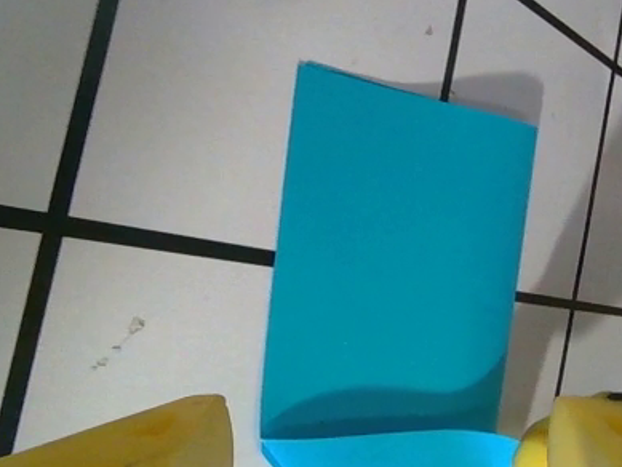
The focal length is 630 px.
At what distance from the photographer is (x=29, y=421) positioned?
0.416 feet

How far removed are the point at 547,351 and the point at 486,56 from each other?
116mm

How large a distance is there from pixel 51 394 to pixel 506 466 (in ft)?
0.516

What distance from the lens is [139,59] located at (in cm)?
13.0

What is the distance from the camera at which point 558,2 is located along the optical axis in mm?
217

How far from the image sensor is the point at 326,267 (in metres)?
0.166

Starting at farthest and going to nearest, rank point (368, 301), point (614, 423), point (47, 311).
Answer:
point (368, 301)
point (47, 311)
point (614, 423)

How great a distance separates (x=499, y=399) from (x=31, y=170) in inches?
6.70

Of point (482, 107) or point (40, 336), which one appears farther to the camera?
point (482, 107)

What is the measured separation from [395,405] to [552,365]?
3.46 inches

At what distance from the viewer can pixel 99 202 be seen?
129 millimetres

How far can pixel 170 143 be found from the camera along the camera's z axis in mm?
136

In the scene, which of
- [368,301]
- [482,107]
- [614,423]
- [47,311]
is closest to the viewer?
[614,423]

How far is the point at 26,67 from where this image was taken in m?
0.118

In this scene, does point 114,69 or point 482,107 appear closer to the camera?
point 114,69

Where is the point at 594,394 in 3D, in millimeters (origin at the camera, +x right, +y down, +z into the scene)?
(123, 70, 268)

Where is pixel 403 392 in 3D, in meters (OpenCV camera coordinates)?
(0.028, 0.048, 0.191)

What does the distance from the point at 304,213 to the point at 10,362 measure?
0.071 m

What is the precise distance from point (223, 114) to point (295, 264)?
0.042 m

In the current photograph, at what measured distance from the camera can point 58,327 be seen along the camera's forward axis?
0.128 meters

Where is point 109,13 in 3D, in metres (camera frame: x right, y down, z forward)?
(-0.039, -0.043, 0.125)

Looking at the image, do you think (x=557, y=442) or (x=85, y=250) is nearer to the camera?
(x=557, y=442)

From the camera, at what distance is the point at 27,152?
4.72 inches
